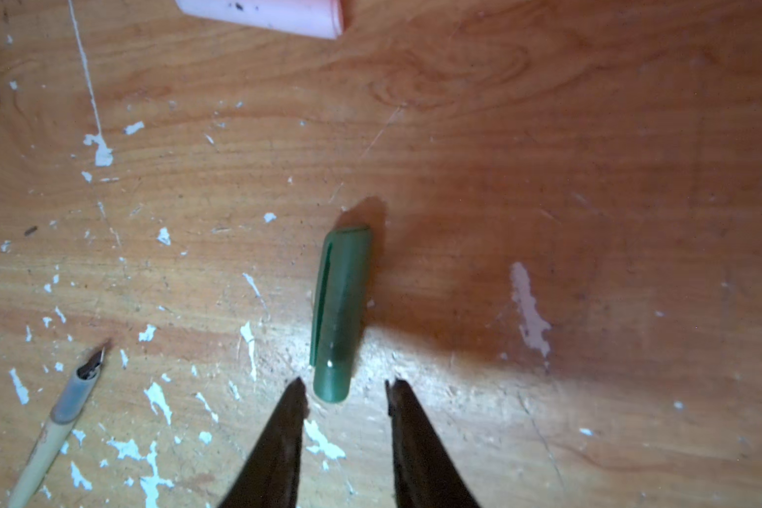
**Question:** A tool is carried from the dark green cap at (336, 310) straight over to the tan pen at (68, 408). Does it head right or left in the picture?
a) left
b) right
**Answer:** a

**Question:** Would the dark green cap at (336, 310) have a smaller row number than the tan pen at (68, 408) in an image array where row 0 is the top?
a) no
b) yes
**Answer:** b

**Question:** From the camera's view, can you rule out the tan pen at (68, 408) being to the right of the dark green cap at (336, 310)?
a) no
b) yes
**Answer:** b

